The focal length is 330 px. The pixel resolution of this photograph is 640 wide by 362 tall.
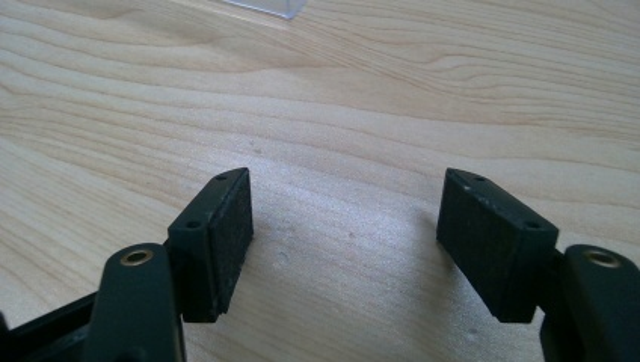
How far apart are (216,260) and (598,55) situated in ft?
0.631

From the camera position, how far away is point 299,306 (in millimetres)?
97

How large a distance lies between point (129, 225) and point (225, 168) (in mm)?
37

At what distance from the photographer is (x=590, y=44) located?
0.519ft

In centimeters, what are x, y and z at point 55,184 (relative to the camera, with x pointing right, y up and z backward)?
(-9.4, -0.1, -11.6)

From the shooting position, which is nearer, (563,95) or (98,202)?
(98,202)

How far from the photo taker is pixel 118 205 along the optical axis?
4.42 inches

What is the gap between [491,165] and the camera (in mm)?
123

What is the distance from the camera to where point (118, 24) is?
0.521ft

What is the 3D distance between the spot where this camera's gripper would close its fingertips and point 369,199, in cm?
0.9

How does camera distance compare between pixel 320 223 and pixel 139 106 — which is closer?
pixel 320 223

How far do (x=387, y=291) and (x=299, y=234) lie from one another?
3.3 centimetres

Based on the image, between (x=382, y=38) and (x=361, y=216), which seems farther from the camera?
(x=382, y=38)

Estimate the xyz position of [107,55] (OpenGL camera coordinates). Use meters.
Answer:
(-0.097, 0.058, -0.149)

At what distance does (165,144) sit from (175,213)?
3.1 cm

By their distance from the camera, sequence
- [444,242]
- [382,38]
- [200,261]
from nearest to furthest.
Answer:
1. [200,261]
2. [444,242]
3. [382,38]

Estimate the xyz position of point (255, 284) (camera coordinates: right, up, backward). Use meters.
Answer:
(-0.019, -0.032, -0.100)

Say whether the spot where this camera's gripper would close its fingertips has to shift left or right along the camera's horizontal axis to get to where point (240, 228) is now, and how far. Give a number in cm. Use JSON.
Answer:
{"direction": "left", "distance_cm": 2.9}

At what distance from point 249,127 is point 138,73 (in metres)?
0.060

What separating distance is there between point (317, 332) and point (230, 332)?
0.025 metres

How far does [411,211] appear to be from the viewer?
113 mm

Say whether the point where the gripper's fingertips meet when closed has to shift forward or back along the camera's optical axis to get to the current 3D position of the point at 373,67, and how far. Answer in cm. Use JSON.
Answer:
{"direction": "forward", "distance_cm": 3.5}

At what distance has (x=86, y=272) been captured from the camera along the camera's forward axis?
0.101 meters

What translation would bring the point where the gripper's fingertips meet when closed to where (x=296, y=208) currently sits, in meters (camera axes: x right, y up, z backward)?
(-0.017, -0.003, 0.000)

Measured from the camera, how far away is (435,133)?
13.0 cm

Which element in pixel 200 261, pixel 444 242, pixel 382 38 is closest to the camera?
pixel 200 261

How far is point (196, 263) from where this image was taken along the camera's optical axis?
0.064 metres
